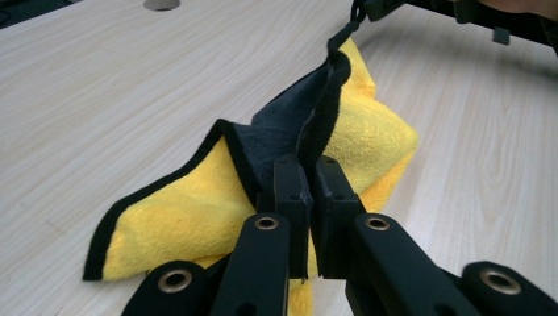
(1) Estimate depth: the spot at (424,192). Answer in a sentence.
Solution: The camera's distance to the spot at (424,192) comes out to 9.0 inches.
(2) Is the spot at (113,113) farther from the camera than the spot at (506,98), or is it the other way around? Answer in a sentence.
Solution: Between the spot at (113,113) and the spot at (506,98), the one lying at greater depth is the spot at (506,98).
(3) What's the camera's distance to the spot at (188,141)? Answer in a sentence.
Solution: Measured from the camera, the spot at (188,141) is 9.6 inches away.
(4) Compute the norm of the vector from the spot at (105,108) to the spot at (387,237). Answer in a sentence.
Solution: The distance of the spot at (105,108) from the spot at (387,237) is about 10.9 inches.
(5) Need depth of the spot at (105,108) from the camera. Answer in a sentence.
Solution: The spot at (105,108) appears at a camera distance of 10.3 inches.
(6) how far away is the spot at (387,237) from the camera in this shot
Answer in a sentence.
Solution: Relative to the camera, the spot at (387,237) sits at a depth of 2.6 inches.
